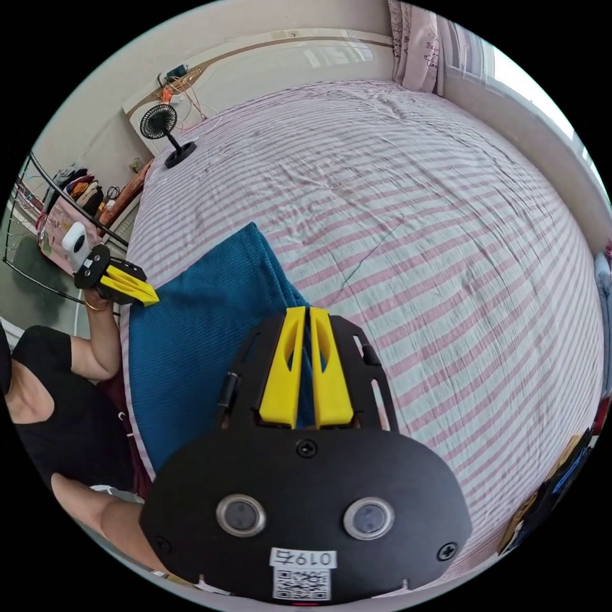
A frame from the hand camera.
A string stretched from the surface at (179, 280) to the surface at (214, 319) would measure 4.9 in.
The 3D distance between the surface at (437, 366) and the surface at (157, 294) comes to 19.3 in.
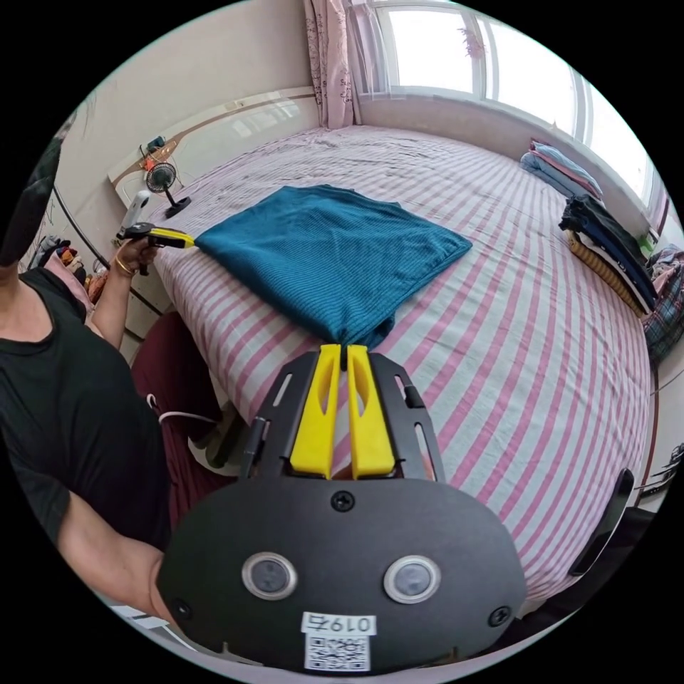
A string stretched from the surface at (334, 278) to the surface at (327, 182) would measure 20.0 in.
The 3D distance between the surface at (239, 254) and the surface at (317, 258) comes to 5.9 in.
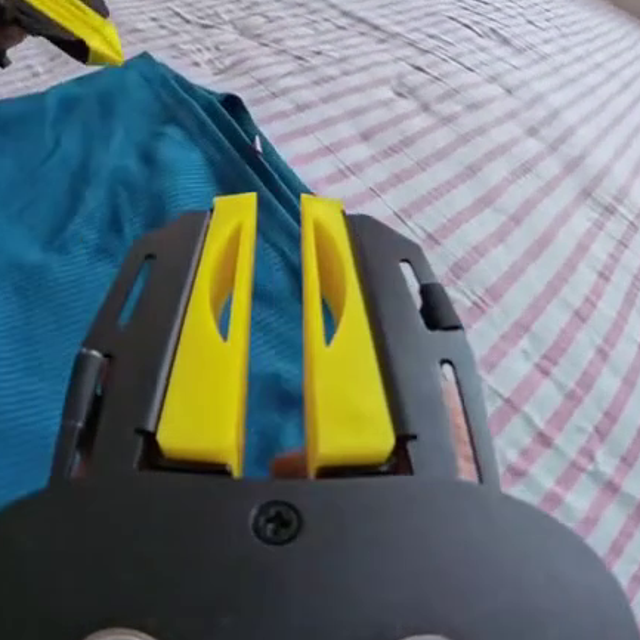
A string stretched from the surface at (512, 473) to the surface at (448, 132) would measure 16.0 in.
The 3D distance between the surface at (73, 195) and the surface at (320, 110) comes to 12.4 in.
